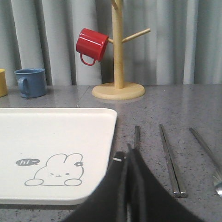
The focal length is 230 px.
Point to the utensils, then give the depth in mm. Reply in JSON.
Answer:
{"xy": [169, 160], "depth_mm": 307}

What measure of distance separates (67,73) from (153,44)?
285 mm

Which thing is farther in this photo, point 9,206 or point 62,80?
point 62,80

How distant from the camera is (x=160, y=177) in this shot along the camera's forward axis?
276 millimetres

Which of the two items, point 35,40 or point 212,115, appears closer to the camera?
point 212,115

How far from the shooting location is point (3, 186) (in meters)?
0.276

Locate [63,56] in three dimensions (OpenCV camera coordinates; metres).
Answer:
(-0.148, -0.170, 0.713)

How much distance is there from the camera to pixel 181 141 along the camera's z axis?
0.357 meters

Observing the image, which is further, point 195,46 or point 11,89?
point 11,89

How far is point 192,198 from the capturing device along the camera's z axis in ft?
0.796

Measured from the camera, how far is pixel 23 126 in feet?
1.430

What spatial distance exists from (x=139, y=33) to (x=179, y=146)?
1.147 feet

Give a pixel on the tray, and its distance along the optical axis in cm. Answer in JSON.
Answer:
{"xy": [46, 138], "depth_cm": 38.5}

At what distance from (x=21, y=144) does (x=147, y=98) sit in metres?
0.325

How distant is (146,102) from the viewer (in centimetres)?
55.1

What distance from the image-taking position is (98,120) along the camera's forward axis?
1.468ft

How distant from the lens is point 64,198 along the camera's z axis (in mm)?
239

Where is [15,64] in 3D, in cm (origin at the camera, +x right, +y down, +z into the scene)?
(-30.7, -14.8, 75.2)

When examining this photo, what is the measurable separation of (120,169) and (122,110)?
410 mm
